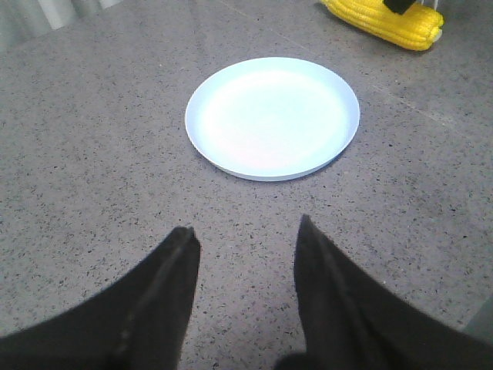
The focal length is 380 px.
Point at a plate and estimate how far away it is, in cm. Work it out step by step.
Position in the image: (267, 119)
Opposite edges: (185, 119), (358, 119)
Apparent span = 358 - 185 = 173 px
True span ≈ 18.1 cm
Distance = focal length · true span / apparent span = 380 · 18.1 / 173 = 39.8 cm
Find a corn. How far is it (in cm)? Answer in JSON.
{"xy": [414, 30], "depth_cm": 45.2}
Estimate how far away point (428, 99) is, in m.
0.416
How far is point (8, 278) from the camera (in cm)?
32.6
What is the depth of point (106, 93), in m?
0.477
